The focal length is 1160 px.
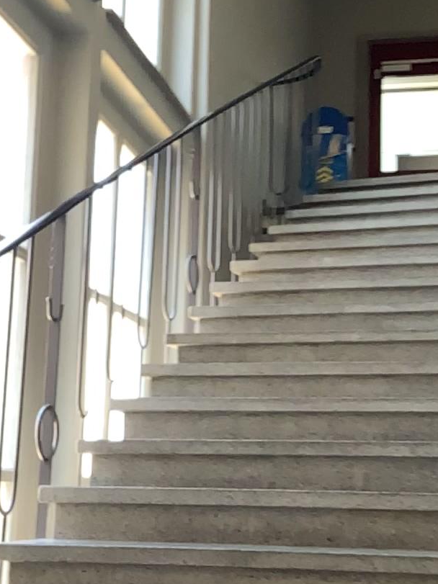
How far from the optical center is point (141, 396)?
446 cm

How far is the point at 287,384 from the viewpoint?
14.3 feet

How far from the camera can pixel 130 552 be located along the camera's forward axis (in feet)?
10.9

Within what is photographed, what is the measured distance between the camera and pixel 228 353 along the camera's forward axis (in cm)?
470

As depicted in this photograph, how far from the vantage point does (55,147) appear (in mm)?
4736

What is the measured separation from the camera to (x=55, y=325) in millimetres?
3563

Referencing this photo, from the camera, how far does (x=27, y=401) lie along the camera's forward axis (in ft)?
11.4
